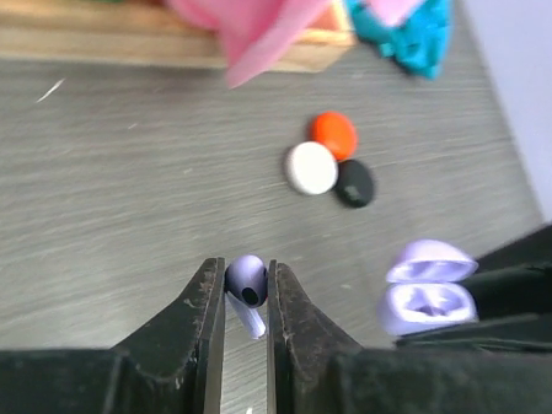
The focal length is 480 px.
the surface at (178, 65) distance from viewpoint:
15.7 inches
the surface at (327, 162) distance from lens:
17.7 inches
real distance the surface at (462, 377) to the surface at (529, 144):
32.9 inches
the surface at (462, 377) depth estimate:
1.3 inches
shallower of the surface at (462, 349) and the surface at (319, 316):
the surface at (319, 316)
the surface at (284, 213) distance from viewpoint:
16.8 inches
